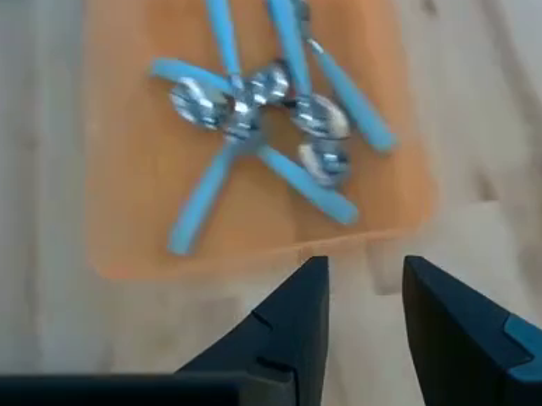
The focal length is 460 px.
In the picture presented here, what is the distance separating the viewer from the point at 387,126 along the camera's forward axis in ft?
1.008

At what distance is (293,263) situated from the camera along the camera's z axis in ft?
0.975

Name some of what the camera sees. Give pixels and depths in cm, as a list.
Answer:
- orange tray (126, 234): 32.8 cm

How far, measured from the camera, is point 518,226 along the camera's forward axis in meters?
0.270

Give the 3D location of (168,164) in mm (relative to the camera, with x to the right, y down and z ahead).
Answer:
(-71, -27, 336)

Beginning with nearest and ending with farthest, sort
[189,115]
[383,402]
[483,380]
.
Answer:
[483,380]
[383,402]
[189,115]

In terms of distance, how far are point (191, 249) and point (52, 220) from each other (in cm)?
10.6

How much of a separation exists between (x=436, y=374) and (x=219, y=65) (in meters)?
0.306

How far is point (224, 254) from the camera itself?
0.309 meters

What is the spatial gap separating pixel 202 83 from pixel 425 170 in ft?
0.548

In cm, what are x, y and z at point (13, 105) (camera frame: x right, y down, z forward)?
(-19.6, -7.5, 37.9)

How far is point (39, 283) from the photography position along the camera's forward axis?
33.3cm

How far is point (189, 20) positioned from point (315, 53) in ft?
0.351

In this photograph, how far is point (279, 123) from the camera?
0.323 metres

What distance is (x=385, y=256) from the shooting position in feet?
0.934

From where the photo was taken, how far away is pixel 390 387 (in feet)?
0.866

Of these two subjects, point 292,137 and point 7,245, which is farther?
point 7,245
